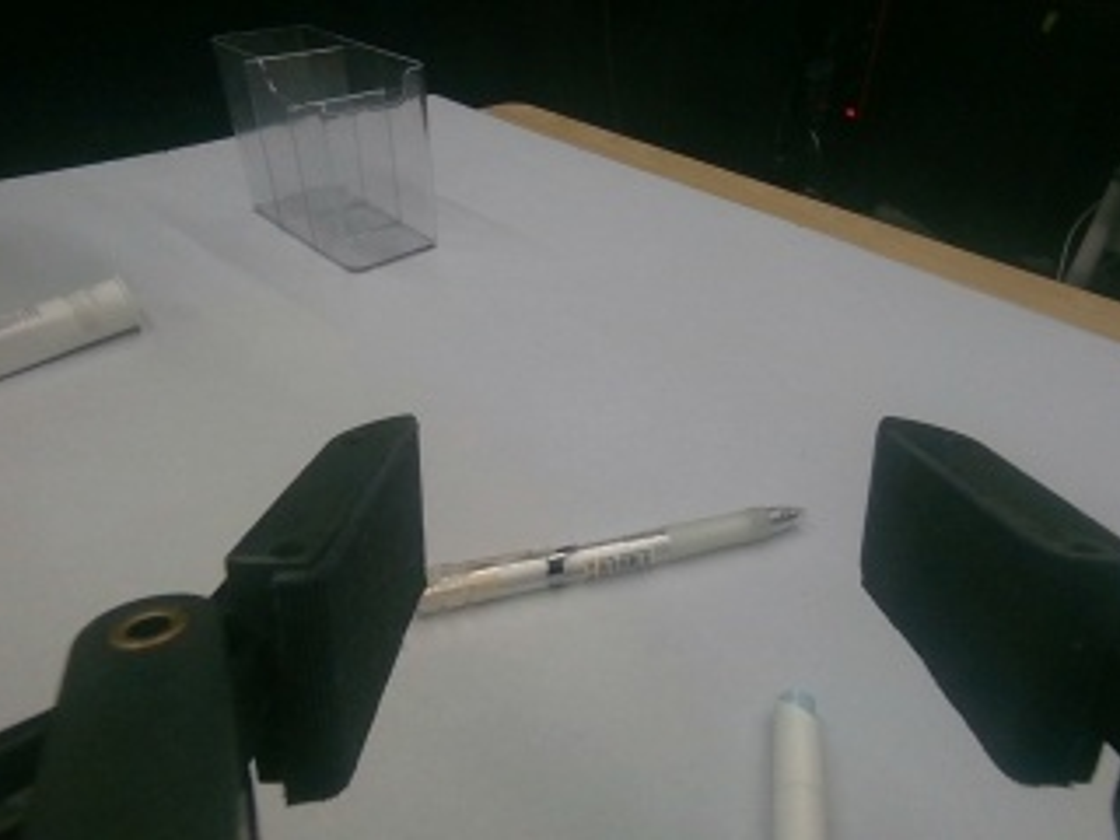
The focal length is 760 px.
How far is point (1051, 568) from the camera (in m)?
0.069
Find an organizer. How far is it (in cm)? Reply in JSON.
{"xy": [330, 148], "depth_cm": 39.5}
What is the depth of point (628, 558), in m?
0.255
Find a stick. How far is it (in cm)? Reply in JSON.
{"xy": [792, 771], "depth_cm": 19.0}
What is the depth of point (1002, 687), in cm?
7.6
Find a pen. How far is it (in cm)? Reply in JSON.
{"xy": [610, 558], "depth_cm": 25.3}
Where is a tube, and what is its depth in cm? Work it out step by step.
Pixel: (15, 344)
Edge pixels: (3, 316), (21, 369)
Size in pixels = sqrt((21 - 3)^2 + (369 - 316)^2) = 56 px
Actual size ≈ 2.4 cm
Depth = focal length * actual size / size in pixels = 760 * 2.4 / 56 = 32.6 cm
